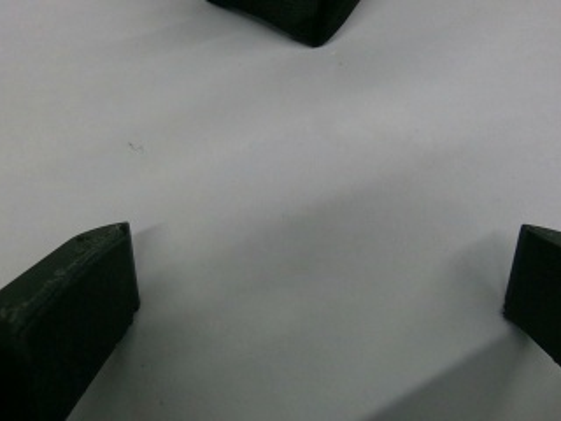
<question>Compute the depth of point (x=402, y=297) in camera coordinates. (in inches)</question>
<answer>~4.0 in</answer>
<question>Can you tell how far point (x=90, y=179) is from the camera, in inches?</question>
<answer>~4.8 in</answer>
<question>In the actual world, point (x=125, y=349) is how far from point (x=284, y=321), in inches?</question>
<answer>~1.5 in</answer>
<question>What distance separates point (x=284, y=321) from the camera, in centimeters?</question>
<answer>~10.0 cm</answer>
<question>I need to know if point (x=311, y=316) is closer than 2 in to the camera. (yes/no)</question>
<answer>no</answer>
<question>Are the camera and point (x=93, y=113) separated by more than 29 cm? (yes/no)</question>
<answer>no</answer>
